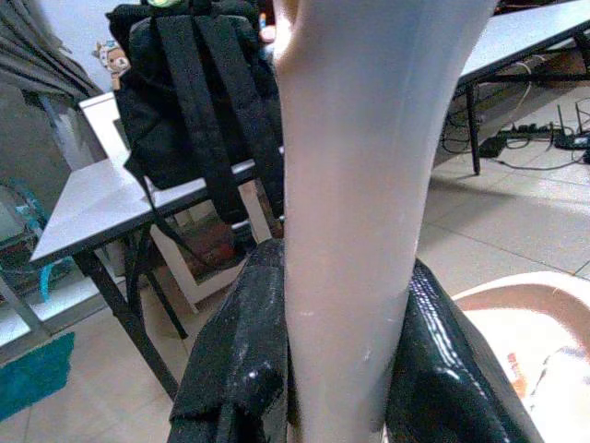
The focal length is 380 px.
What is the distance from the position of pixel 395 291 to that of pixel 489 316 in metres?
0.528

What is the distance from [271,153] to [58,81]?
1064 millimetres

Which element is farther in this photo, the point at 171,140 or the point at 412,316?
the point at 171,140

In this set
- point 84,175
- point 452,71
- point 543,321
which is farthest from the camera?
point 84,175

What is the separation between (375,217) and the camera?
0.176 ft

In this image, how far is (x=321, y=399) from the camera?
0.066 m

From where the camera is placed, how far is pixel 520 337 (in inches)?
18.91

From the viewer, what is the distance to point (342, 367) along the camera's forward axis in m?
0.062

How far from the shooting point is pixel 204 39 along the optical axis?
0.476 meters

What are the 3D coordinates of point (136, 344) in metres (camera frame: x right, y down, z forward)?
(-0.291, 0.222, 0.670)

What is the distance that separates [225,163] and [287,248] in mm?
489

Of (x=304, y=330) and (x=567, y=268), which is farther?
(x=567, y=268)

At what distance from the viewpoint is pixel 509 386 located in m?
0.055

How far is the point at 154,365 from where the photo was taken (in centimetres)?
69.2

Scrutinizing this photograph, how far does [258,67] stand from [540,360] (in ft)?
1.860

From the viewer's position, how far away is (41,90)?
119.7 cm

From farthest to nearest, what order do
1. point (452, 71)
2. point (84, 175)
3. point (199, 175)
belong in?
point (84, 175)
point (199, 175)
point (452, 71)

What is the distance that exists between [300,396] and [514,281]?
0.520 meters

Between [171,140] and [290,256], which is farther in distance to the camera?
[171,140]

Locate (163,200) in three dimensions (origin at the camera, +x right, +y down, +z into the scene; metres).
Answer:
(-0.213, -0.032, 0.591)

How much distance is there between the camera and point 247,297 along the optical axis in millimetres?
64

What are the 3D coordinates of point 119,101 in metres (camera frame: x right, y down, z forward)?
(-0.278, -0.185, 0.578)

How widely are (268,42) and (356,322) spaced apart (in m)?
0.636
